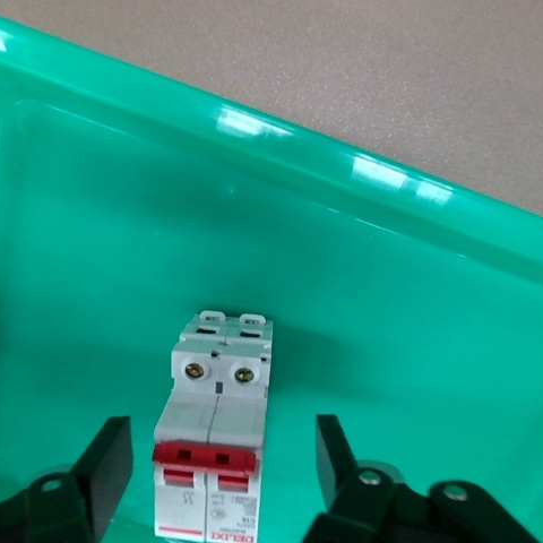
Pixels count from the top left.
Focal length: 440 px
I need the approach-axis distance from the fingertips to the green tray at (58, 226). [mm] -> Approximately 36 mm
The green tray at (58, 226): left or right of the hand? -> Left
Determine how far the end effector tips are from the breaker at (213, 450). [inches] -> Approximately 1.3 in
